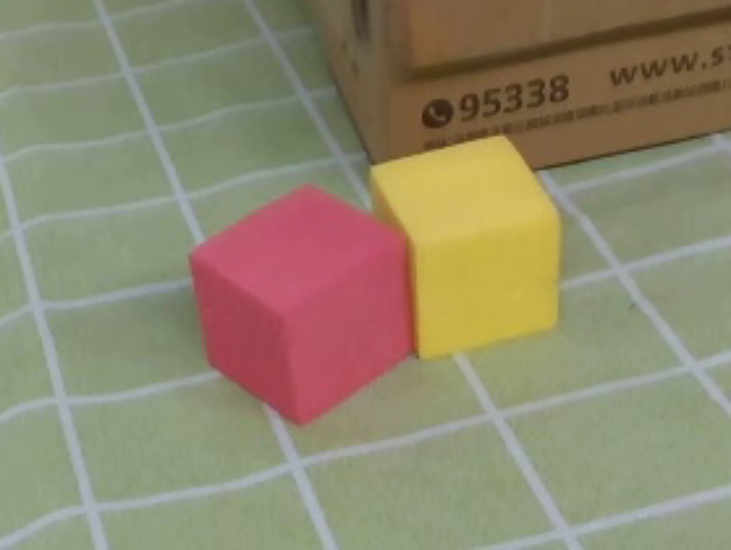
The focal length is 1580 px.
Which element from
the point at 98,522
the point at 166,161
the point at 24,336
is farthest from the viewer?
the point at 166,161

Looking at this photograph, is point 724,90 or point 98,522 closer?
point 98,522

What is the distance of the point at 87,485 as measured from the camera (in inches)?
14.95

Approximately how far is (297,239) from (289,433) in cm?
4.8

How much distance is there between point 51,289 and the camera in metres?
0.45

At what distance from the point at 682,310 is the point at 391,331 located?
78mm

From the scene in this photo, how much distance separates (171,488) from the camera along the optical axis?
1.239ft

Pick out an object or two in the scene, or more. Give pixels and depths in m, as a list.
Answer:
- pink cube [302, 294]: 0.376 m

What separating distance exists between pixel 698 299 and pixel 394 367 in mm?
82

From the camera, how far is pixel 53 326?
43.4 cm

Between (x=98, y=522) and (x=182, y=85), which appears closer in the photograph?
(x=98, y=522)

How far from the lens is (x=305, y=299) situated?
0.38 meters

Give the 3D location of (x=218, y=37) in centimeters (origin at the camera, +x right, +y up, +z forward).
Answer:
(-5.2, 8.4, 56.9)

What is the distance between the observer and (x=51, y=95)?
54.3 centimetres

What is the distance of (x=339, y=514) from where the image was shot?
1.208 ft

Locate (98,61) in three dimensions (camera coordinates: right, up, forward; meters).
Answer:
(-0.094, 0.075, 0.561)

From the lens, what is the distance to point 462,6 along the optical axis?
43.4 cm

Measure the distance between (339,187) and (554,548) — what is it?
16.2 cm
